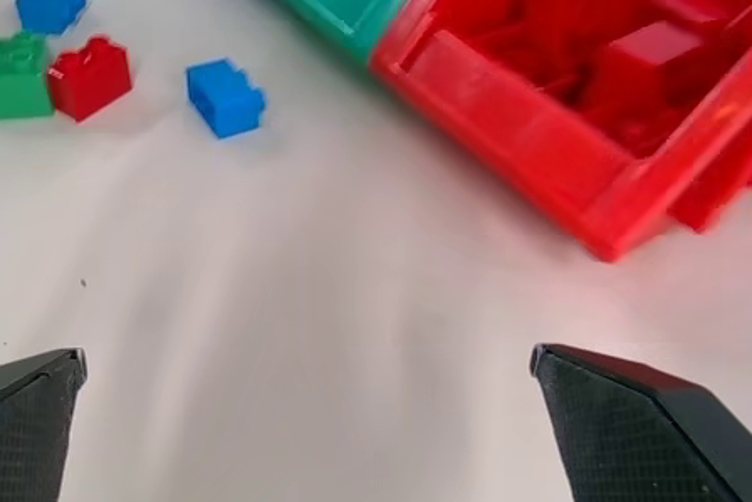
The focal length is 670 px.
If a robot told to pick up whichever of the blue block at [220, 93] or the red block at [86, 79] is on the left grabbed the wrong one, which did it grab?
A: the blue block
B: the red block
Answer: A
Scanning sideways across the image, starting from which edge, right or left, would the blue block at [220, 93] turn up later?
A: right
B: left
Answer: A
